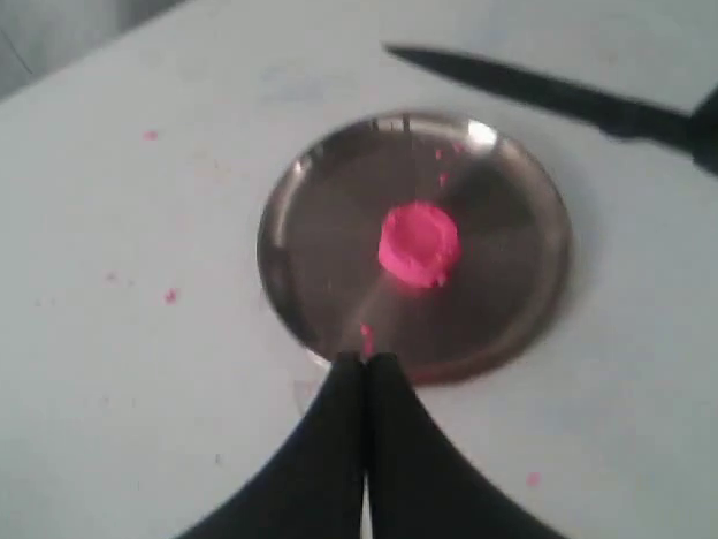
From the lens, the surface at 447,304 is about 18.0 in away.
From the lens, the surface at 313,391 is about 16.9 in away.
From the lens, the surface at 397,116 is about 21.4 in away.
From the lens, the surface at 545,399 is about 16.2 in away.
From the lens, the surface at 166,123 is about 22.9 in away.
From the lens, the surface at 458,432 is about 16.0 in away.
